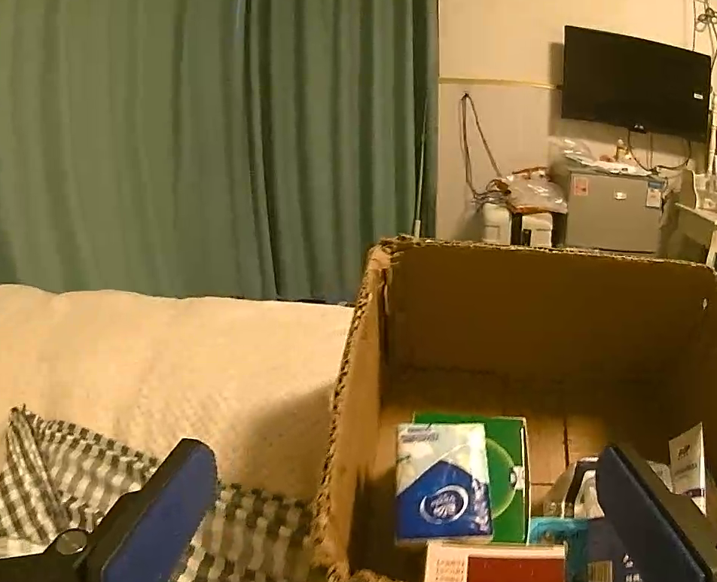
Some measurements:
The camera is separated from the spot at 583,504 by 26.6 cm.
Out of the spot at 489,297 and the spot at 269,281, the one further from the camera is the spot at 269,281.
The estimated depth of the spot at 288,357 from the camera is 47.8 cm.
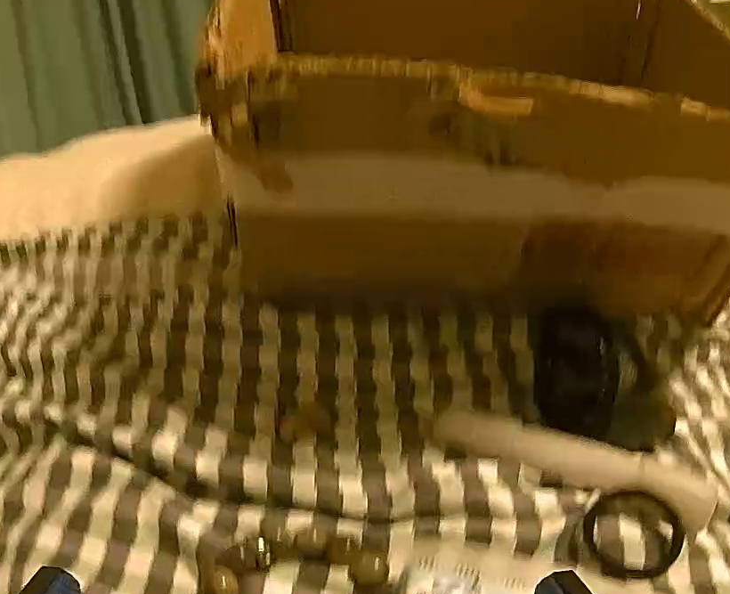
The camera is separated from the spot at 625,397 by 21.6 cm.
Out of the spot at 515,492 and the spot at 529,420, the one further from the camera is the spot at 529,420.
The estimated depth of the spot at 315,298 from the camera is 26.4 cm.
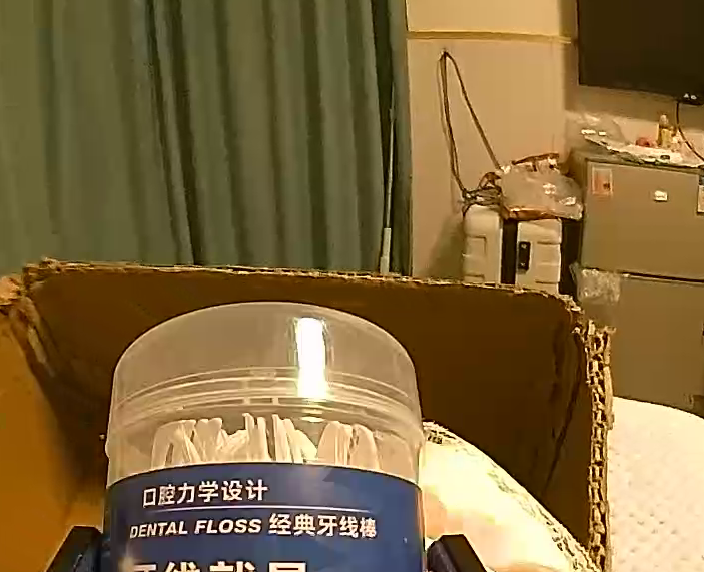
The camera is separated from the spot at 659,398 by 164.0 cm.
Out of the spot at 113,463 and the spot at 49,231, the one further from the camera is the spot at 49,231.
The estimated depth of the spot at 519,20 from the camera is 179.6 cm.
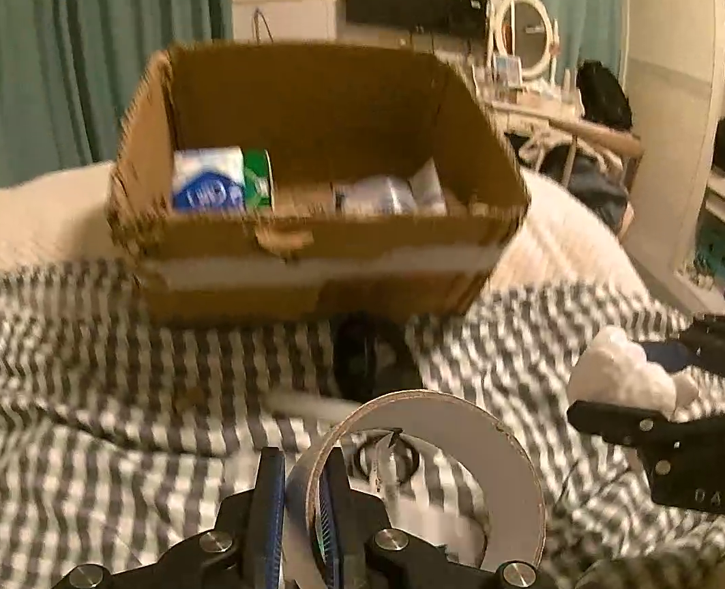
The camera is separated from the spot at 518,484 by 13.3 cm.
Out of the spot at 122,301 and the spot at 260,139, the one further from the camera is the spot at 260,139.
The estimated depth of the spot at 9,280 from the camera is 30.1 cm.
